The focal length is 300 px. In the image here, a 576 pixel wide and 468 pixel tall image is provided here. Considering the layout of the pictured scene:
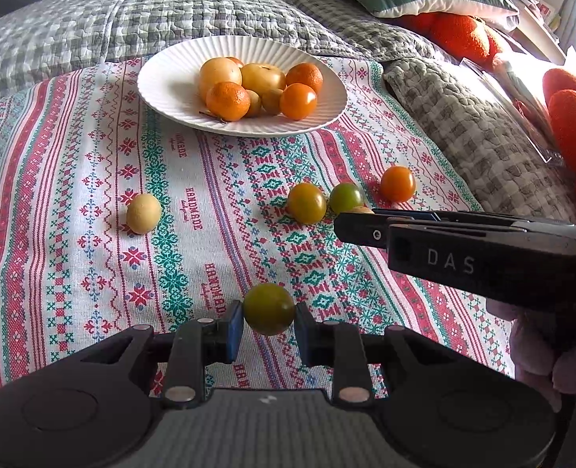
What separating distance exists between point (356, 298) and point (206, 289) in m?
0.103

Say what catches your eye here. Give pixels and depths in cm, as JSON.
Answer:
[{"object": "green tomato", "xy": [269, 309], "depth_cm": 14.0}]

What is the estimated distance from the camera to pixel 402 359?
7.7 centimetres

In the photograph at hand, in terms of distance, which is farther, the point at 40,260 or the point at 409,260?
the point at 40,260

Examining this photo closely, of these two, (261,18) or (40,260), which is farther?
(261,18)

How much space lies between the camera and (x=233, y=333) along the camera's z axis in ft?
0.361

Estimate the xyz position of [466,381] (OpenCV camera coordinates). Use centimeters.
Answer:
(4.7, 3.7, 5.8)

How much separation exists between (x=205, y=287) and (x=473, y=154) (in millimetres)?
346

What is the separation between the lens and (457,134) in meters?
0.329

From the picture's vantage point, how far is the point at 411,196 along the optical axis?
0.824 ft

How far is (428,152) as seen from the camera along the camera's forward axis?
315mm

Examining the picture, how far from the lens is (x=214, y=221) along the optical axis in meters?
0.210

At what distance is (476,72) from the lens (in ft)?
1.312

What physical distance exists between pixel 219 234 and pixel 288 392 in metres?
0.156

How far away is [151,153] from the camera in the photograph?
0.225 metres

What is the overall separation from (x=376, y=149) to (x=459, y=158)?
0.139 meters

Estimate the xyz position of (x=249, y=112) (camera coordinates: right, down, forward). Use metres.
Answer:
(-0.035, -0.114, 0.258)

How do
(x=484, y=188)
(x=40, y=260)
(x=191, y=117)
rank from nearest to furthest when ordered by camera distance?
(x=40, y=260)
(x=191, y=117)
(x=484, y=188)
